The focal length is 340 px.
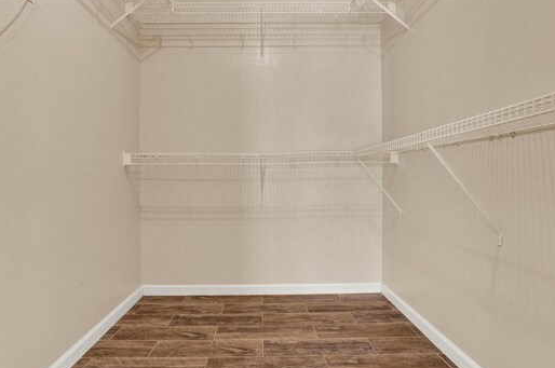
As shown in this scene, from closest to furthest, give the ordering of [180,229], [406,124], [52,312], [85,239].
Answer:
[52,312], [85,239], [406,124], [180,229]

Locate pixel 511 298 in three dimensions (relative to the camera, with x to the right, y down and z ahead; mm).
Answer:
(911, 446, 1336)

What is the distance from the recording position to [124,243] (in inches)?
91.8

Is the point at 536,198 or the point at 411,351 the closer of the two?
the point at 536,198

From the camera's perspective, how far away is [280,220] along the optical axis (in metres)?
2.69

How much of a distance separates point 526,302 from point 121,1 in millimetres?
2778

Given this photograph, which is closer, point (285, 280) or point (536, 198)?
point (536, 198)

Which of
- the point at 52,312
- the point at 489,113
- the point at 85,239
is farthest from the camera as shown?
the point at 85,239

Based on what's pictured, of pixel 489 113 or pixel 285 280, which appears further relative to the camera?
pixel 285 280

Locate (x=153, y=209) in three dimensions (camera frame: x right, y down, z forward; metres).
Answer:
(-0.98, 0.20, 2.66)

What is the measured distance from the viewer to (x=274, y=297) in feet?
8.59

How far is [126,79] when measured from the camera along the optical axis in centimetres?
237

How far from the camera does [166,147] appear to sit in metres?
2.65

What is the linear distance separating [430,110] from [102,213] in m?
2.00

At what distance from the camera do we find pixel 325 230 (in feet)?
8.92

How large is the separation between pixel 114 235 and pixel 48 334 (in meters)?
0.77

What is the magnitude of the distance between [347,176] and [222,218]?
1049mm

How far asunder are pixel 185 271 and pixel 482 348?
2005 mm

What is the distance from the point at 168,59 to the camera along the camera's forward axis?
8.70 feet

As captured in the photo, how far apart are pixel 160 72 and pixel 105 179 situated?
1.06m

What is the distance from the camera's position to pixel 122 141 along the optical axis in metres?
2.31

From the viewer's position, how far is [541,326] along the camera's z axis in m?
1.20

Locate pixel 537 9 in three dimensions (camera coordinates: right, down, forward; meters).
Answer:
(0.91, -0.62, 1.20)
